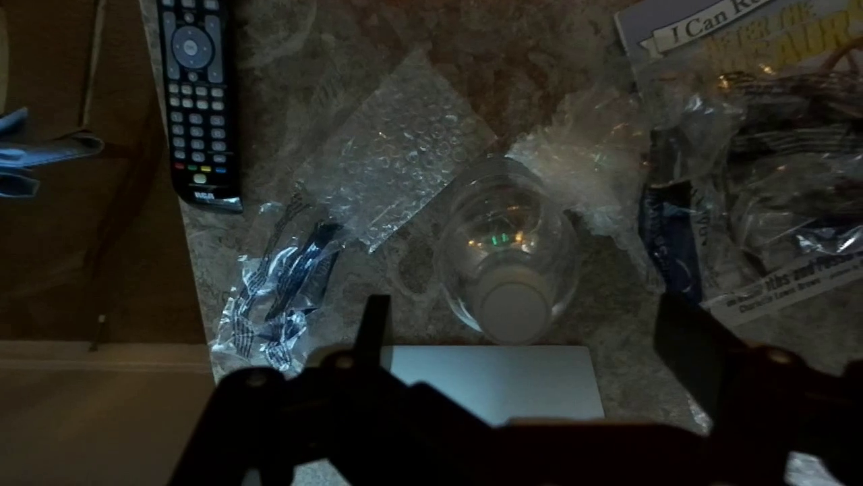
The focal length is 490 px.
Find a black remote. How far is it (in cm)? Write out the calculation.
Pixel: (196, 42)
Edge pixels: (166, 109), (235, 102)
Size in pixels = √((235 - 166)² + (109 - 102)²) = 69 px
True size ≈ 4.9 cm
Distance from the camera = focal length × true size / size in pixels = 490 × 4.9 / 69 = 34.8 cm
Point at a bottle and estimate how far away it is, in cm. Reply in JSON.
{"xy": [508, 245], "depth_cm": 20.2}
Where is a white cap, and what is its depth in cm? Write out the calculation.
Pixel: (514, 292)
Edge pixels: (509, 344), (514, 265)
Size in pixels = √((514 - 509)² + (344 - 265)²) = 79 px
True size ≈ 2.8 cm
Distance from the camera = focal length × true size / size in pixels = 490 × 2.8 / 79 = 17.4 cm
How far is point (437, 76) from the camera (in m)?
0.333
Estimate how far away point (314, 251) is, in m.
0.363
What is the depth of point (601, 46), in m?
0.324
